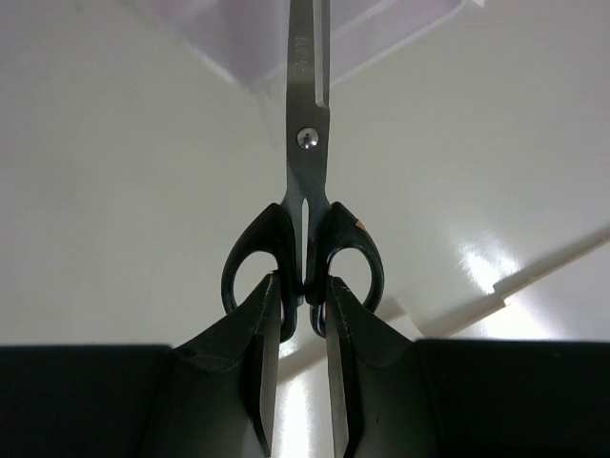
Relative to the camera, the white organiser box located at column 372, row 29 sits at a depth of twenty-nine centimetres.
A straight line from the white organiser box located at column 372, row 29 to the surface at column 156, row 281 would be thirty-two centimetres long.
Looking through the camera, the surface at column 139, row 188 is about thirty-five centimetres away.
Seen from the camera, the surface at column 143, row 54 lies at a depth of thirty centimetres.
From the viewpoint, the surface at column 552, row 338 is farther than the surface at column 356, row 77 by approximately fourteen centimetres.
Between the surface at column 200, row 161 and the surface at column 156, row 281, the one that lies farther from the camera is the surface at column 156, row 281.
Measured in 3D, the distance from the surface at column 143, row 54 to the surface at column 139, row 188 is twelve centimetres.
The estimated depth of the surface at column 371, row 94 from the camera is thirty-two centimetres.
